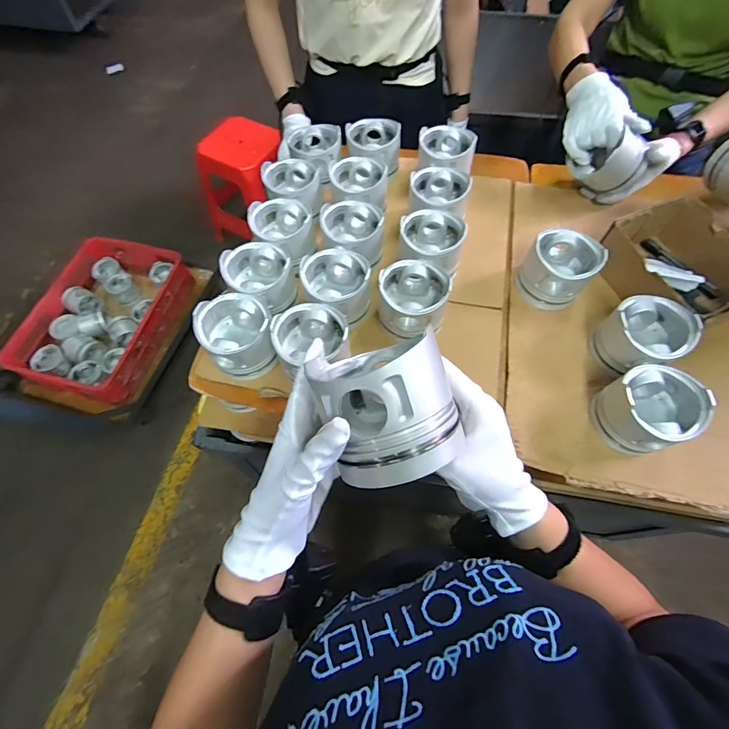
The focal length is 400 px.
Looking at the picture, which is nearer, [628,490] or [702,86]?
[628,490]

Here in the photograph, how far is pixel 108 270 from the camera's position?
5.111ft

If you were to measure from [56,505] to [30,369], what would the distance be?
0.510 meters

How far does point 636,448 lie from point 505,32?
195.3 cm

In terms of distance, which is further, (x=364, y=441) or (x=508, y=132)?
(x=508, y=132)

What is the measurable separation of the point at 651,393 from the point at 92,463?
1758 millimetres

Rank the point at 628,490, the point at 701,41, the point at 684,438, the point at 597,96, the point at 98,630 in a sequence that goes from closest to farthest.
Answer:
1. the point at 684,438
2. the point at 628,490
3. the point at 597,96
4. the point at 701,41
5. the point at 98,630

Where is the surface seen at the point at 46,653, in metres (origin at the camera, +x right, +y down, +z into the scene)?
(-1.094, 0.993, 1.371)

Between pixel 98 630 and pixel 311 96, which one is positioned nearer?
pixel 311 96

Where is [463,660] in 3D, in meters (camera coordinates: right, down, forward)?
(0.057, 0.171, 0.231)

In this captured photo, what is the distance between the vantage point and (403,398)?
0.268 m

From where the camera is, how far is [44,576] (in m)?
1.423

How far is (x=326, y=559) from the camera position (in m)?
0.365

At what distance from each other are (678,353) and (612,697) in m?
0.466

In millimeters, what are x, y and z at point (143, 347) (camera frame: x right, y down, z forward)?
(-793, -60, 1429)

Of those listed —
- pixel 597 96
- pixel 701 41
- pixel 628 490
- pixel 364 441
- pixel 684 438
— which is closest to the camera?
pixel 364 441

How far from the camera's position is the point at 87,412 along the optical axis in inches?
56.43

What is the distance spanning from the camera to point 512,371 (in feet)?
1.966

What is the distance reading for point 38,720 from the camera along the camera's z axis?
1.270 meters

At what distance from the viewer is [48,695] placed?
1.309 meters

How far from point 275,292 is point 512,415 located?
39.0 cm

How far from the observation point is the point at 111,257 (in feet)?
5.140

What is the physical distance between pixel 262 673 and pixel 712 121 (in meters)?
1.146
